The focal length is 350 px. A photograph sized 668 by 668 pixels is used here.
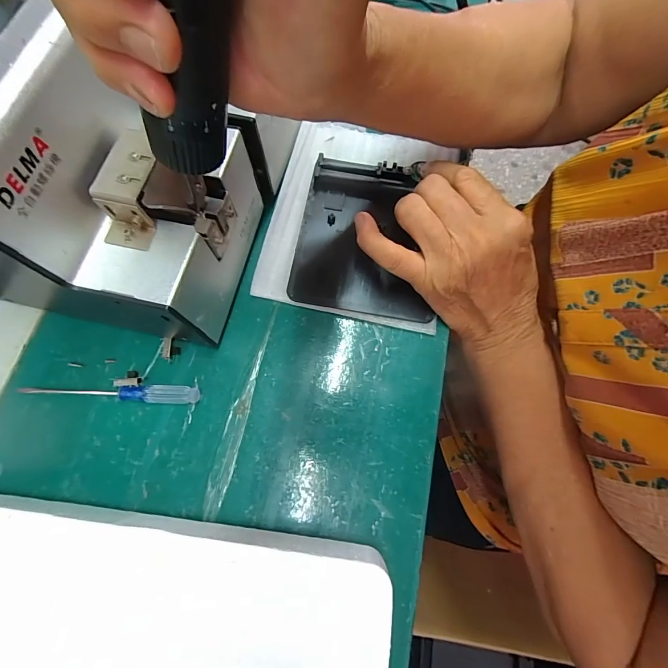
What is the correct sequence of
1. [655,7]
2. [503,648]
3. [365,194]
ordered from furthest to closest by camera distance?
[503,648] > [365,194] > [655,7]

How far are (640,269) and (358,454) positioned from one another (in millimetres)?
206

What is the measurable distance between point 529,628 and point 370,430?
39.9cm

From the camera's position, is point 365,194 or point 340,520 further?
point 365,194

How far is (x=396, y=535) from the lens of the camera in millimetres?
225

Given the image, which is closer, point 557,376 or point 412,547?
point 412,547

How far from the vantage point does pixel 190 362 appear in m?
0.26

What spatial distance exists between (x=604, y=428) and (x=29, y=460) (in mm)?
368

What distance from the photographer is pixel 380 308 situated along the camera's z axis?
0.860ft

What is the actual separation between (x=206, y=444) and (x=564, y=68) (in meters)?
0.35

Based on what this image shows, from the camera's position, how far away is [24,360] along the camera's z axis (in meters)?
0.26

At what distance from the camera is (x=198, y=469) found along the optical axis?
23.6 cm

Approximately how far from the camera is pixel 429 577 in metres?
0.48

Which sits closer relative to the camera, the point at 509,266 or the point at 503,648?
the point at 509,266

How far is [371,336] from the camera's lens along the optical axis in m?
0.26

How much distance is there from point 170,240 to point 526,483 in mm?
285

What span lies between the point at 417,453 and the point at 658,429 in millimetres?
132

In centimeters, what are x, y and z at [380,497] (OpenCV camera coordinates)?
(3.0, 10.6, 23.2)

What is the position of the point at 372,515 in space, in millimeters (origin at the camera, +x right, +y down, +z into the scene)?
(25, 116, 228)

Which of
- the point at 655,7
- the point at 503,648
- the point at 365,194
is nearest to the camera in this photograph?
the point at 655,7

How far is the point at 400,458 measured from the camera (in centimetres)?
23.9

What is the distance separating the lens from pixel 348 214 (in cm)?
29.6

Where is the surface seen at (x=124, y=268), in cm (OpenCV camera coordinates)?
(-11.3, -3.6, 18.9)
